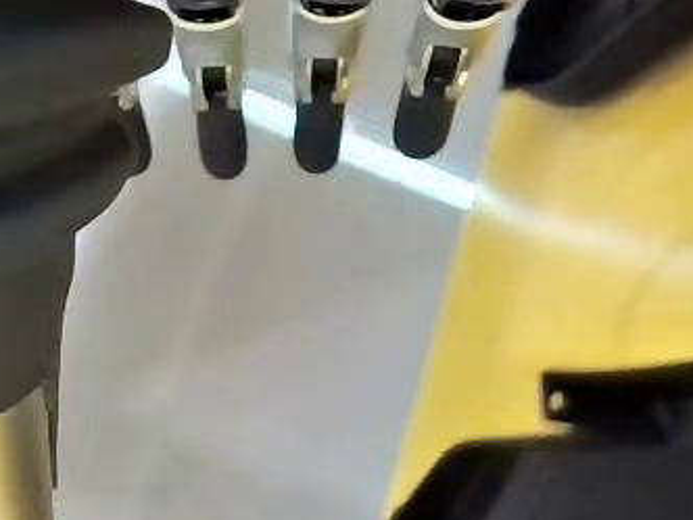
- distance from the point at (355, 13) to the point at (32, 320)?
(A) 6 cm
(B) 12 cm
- B
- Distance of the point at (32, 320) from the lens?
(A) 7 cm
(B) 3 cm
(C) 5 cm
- A
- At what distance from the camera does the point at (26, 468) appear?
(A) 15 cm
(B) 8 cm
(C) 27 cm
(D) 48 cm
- B
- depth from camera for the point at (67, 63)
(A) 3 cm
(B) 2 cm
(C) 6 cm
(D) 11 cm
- C
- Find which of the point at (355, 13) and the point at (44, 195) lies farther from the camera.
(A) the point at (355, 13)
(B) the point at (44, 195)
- A
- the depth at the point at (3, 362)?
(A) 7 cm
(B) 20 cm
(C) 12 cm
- A
